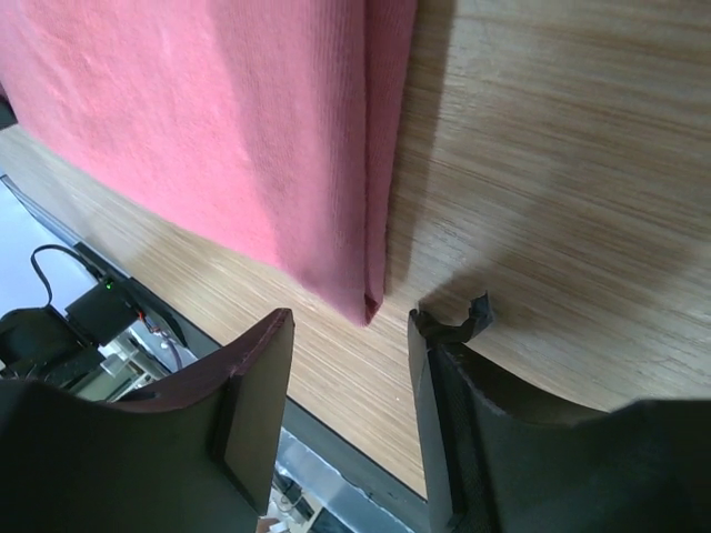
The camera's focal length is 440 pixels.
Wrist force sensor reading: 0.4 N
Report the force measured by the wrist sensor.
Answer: The wrist sensor measures a force of 0.4 N.
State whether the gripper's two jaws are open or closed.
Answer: The gripper's jaws are open.
What depth would a depth sensor at the camera report for the spot at pixel 249,370, in cm?
Answer: 9.1 cm from the camera.
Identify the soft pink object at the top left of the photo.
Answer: It is a piece of pink fabric, possibly a garment or towel.
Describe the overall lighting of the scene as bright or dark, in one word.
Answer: Bright
Between the spot at pixel 584,426 and the salmon-pink t-shirt seen at 361,301, what's the distance, in cm?
Answer: About 10.4 cm apart.
